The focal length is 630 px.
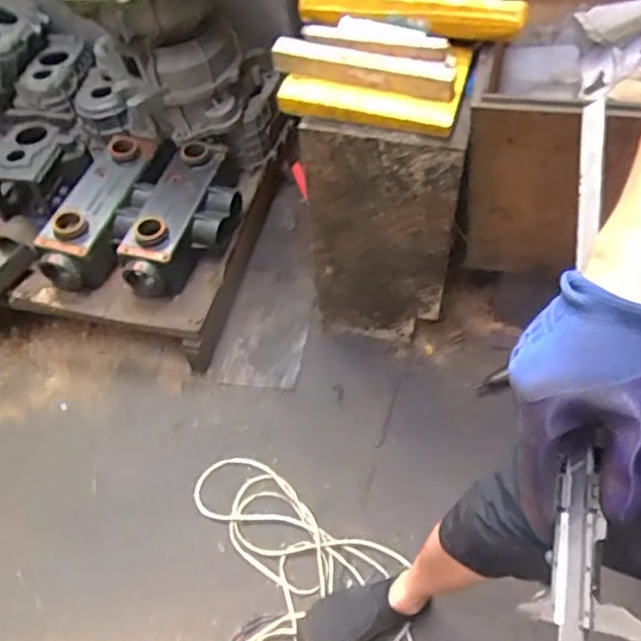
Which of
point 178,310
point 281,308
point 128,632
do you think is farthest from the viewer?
point 281,308

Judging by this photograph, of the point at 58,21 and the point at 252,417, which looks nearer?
the point at 252,417

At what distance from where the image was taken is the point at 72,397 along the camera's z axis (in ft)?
4.545

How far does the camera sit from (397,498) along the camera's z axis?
121.2 cm

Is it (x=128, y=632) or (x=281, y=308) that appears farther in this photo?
(x=281, y=308)

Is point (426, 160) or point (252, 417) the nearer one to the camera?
point (426, 160)

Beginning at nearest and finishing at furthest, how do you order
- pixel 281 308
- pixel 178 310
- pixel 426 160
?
pixel 426 160
pixel 178 310
pixel 281 308

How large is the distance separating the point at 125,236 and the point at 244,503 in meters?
0.585

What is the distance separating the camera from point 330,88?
37.43 inches

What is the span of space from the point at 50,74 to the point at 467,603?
147.7cm

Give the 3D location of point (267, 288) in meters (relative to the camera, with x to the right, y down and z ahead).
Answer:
(-0.120, -0.076, 1.482)

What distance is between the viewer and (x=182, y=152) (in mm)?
1379

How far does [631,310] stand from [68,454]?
1.220 metres

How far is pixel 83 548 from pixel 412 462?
62.8 cm

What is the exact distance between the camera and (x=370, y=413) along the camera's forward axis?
1.326 meters

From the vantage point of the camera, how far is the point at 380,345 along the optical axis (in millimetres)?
1401

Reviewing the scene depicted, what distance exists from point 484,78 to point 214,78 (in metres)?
0.631

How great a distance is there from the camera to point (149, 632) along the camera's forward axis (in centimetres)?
114.7

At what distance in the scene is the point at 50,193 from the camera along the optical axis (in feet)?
4.627

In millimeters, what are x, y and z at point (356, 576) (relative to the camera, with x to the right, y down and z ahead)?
(67, 457, 1169)

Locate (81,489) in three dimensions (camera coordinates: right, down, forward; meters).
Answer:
(-0.454, 0.321, 1.277)

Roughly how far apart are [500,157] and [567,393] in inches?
28.01

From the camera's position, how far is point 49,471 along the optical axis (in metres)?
1.298
